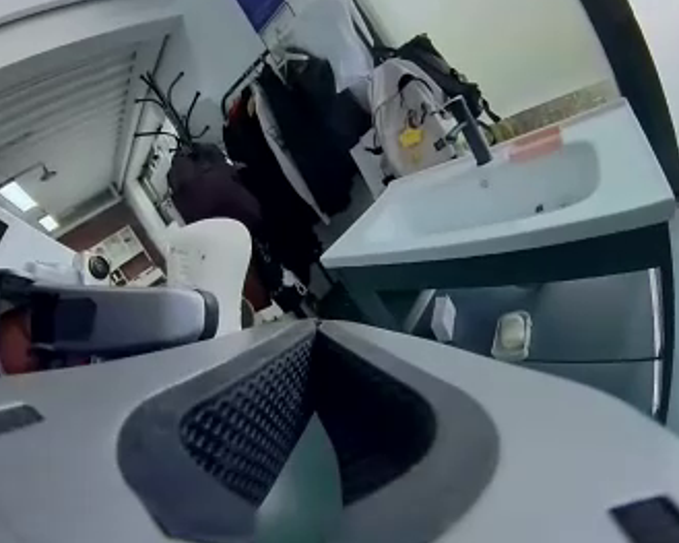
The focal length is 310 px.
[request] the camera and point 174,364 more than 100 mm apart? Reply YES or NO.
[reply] NO
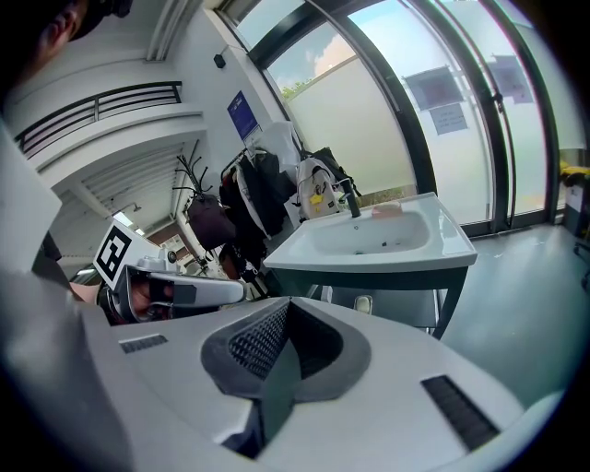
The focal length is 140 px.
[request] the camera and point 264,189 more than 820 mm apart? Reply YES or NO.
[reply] YES
